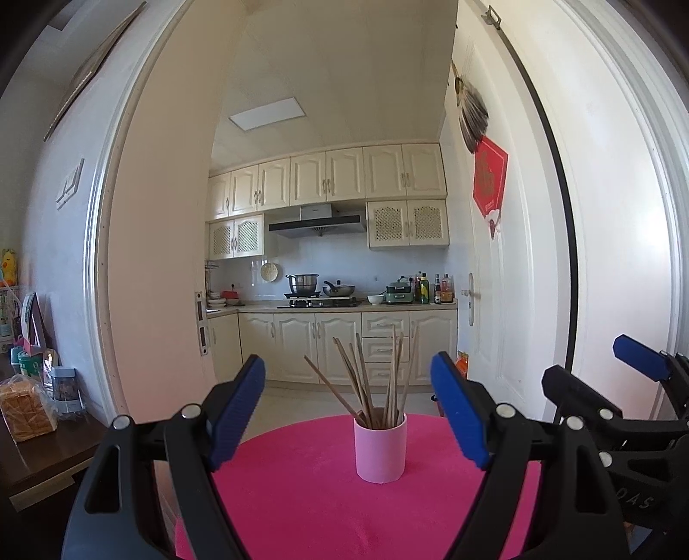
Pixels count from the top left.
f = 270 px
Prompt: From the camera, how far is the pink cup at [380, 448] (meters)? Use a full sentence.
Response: In this image, the depth of the pink cup at [380, 448] is roughly 0.3 m.

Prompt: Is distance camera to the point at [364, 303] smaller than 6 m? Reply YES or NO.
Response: YES

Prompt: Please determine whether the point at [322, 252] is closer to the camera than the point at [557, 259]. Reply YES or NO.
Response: NO

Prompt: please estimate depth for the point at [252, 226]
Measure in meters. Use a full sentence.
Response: Seen from the camera, the point at [252, 226] lies at a depth of 2.6 m.

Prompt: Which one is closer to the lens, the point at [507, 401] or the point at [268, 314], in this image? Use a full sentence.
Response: Between the point at [507, 401] and the point at [268, 314], the one closer to the camera is the point at [507, 401].

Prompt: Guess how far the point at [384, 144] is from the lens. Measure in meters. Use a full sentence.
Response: The image puts the point at [384, 144] at a depth of 2.2 m.

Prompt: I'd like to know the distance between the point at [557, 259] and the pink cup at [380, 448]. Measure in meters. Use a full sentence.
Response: The Euclidean distance from the point at [557, 259] to the pink cup at [380, 448] measures 0.5 m.

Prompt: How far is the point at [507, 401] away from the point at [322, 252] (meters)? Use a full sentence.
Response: Taking depth into account, the point at [507, 401] and the point at [322, 252] are 2.3 m apart.

